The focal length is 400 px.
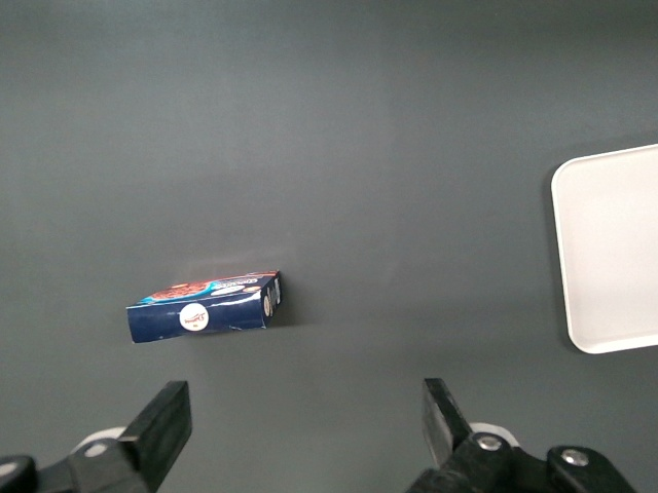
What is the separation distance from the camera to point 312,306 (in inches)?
20.67

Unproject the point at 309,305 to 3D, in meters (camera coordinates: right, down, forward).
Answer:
(-0.029, 0.071, 0.525)

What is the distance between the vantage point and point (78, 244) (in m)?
0.514

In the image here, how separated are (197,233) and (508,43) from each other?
1.479 feet

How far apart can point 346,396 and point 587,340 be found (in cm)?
33.3

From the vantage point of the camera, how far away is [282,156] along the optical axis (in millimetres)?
496

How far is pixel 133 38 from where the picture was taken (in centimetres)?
47.9

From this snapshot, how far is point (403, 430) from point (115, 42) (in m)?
0.623

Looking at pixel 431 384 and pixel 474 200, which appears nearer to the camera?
pixel 431 384

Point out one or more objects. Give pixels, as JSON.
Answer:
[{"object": "cookie box", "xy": [206, 309]}, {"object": "tray", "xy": [617, 248]}]

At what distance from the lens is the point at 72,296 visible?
1.720 feet

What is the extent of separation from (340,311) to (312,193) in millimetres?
158

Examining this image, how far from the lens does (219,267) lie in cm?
52.4

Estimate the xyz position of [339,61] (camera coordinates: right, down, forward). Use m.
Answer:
(0.010, -0.231, 0.480)

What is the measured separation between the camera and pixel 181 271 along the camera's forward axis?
20.59 inches

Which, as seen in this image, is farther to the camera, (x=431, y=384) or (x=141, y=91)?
(x=141, y=91)

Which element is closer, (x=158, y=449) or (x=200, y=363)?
(x=158, y=449)

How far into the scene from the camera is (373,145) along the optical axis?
49.3 centimetres
